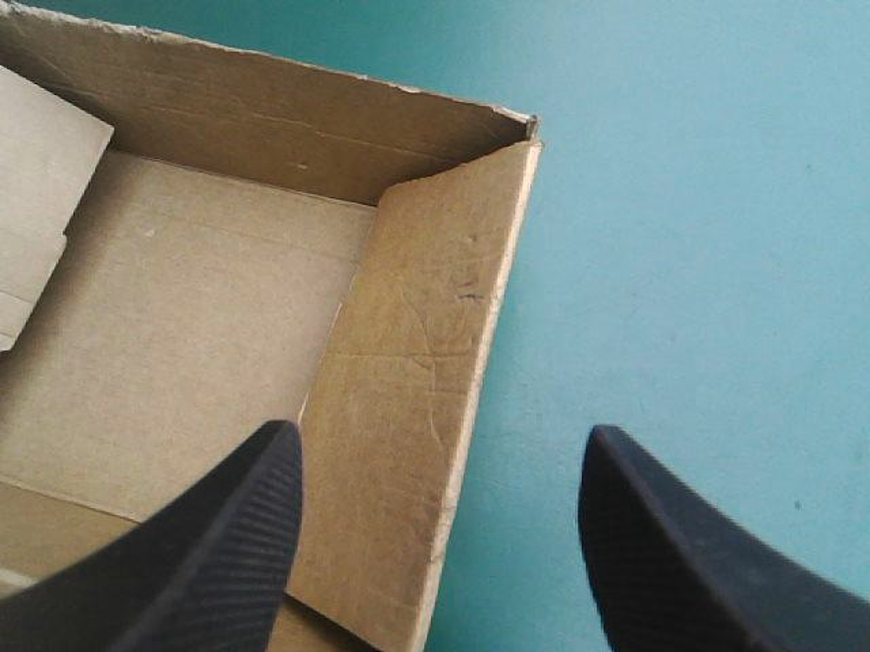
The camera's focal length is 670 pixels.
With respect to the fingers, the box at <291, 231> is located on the left.
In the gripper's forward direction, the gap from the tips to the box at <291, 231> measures 21.2 centimeters.
